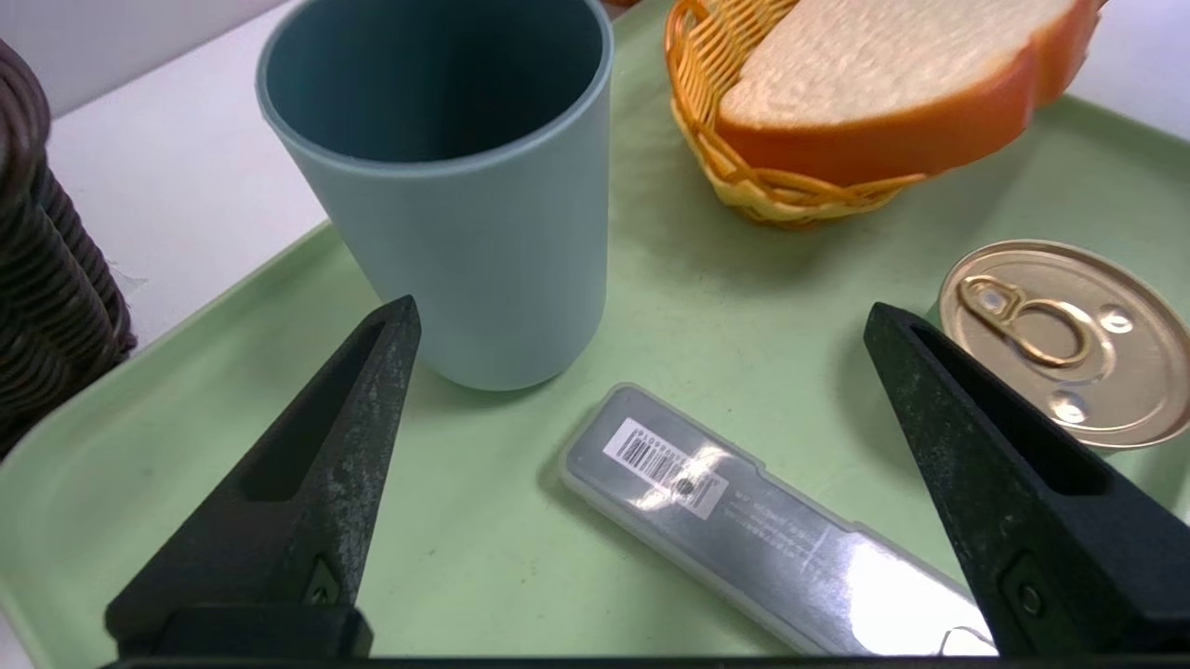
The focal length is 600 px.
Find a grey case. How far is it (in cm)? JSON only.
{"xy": [772, 534], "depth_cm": 15.8}
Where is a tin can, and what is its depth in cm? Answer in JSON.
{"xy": [1069, 339], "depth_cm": 16.4}
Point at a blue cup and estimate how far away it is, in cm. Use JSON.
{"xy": [465, 176], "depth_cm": 10.5}
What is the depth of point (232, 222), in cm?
24.4
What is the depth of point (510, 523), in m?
0.175
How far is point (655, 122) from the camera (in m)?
0.264
